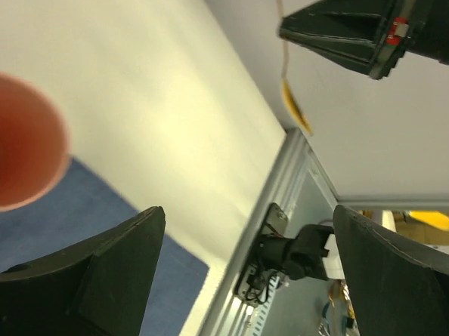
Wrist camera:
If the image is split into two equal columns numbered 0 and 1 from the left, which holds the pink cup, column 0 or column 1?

column 0

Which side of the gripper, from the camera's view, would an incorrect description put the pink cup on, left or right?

right

